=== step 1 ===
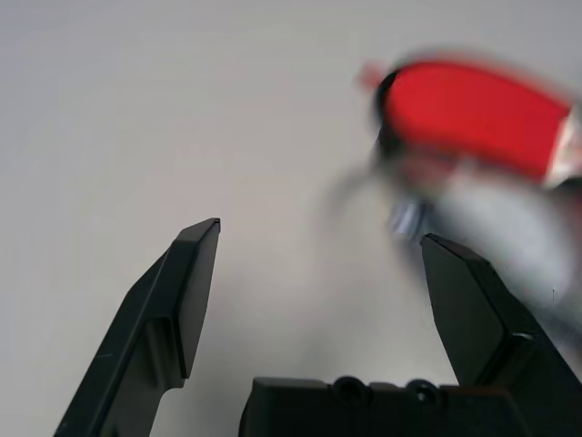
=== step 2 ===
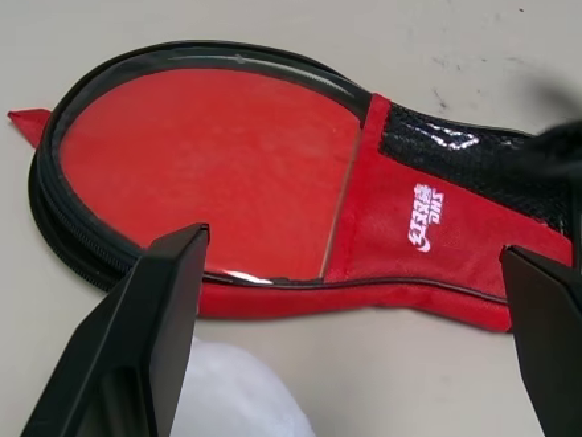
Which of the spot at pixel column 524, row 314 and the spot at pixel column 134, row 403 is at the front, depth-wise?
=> The spot at pixel column 134, row 403.
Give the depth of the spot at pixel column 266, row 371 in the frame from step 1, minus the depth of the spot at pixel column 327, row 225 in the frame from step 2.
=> -4.1 centimetres.
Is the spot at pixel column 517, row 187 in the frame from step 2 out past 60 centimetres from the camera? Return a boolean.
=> False
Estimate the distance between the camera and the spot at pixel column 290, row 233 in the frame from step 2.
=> Roughly 24.5 centimetres.
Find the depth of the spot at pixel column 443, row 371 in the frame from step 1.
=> Roughly 21.0 centimetres.
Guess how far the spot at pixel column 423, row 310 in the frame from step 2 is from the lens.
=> Roughly 24.2 centimetres.
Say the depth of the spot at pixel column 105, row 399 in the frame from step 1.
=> Roughly 6.0 centimetres.
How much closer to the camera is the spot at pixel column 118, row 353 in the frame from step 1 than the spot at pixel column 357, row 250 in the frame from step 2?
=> 17.5 centimetres.
